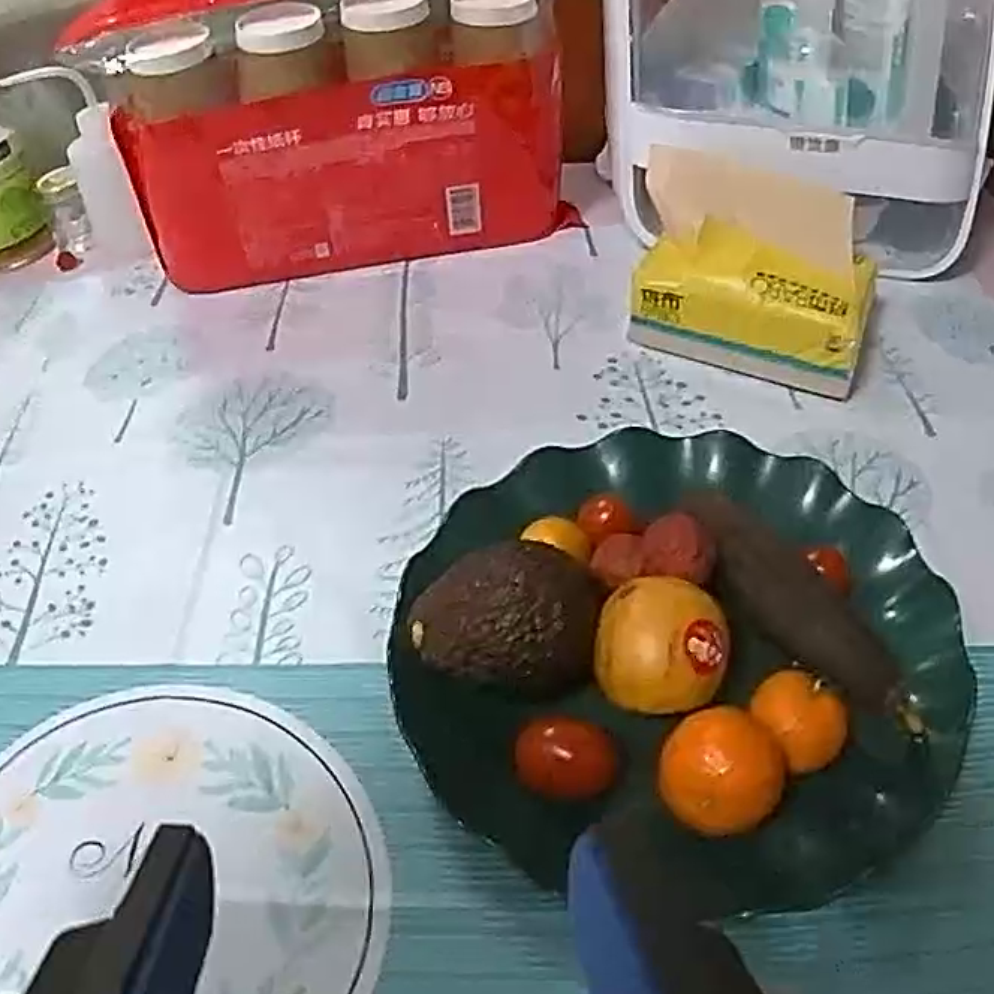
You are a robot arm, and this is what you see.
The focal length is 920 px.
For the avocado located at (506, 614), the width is 6.7 cm.
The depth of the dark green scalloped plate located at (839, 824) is 29.3 cm.
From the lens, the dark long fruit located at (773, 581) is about 32.4 cm away.
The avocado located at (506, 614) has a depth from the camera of 32.6 cm.
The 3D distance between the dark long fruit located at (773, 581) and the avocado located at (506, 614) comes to 10.3 cm.
